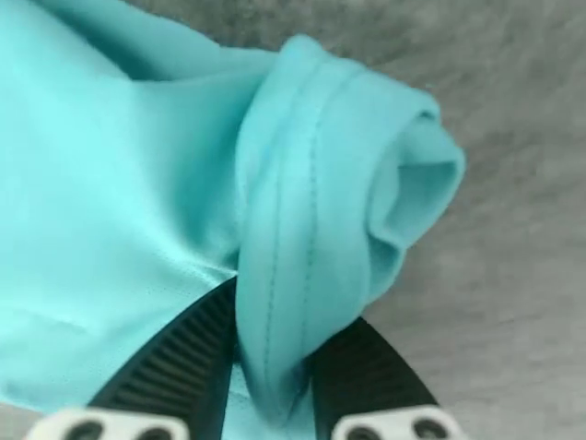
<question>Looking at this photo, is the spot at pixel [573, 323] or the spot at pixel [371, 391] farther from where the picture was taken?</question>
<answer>spot at pixel [573, 323]</answer>
